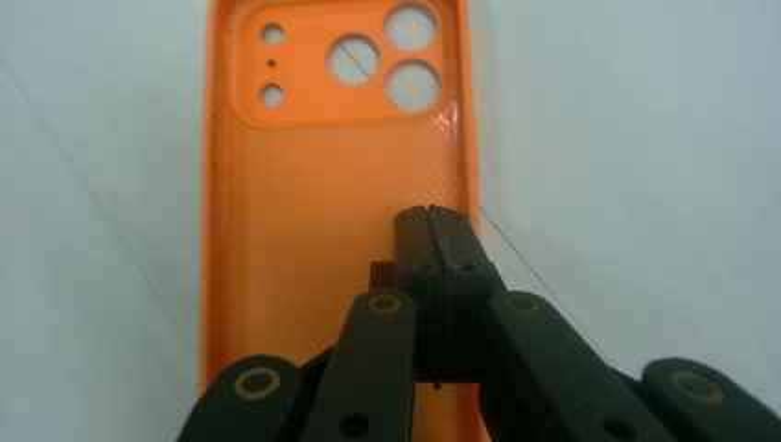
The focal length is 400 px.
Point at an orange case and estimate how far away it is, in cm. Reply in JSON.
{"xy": [323, 161], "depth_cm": 12.0}
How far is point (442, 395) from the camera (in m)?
0.093
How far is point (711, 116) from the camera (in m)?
0.116
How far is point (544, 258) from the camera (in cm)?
11.4
